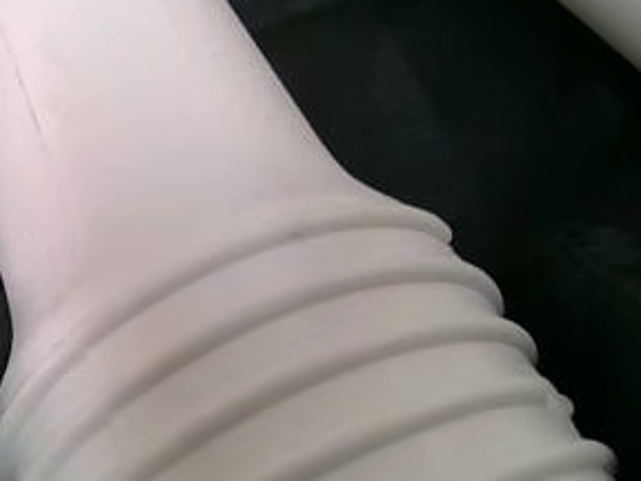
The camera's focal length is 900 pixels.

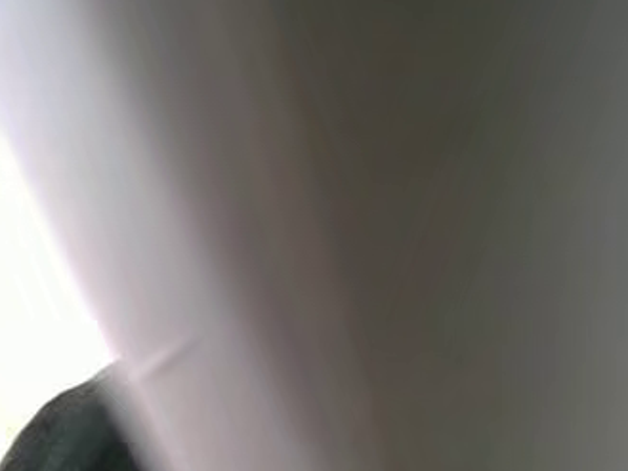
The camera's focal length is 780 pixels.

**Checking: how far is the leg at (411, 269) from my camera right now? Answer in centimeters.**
approximately 4.6 cm

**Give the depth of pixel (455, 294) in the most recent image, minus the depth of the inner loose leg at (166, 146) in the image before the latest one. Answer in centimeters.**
-2.9 cm

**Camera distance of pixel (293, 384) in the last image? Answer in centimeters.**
approximately 5.3 cm

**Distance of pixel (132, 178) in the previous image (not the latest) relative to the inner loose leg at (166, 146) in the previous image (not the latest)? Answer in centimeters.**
approximately 0.4 cm

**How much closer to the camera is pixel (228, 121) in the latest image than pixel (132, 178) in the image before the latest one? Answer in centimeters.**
2.7 cm

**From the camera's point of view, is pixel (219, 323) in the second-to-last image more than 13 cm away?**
no

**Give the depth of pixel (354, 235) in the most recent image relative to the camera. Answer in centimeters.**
approximately 4.6 cm

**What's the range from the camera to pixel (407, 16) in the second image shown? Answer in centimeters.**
approximately 4.0 cm

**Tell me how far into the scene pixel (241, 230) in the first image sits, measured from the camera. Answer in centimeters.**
approximately 6.6 cm

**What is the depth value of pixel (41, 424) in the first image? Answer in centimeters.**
approximately 6.3 cm

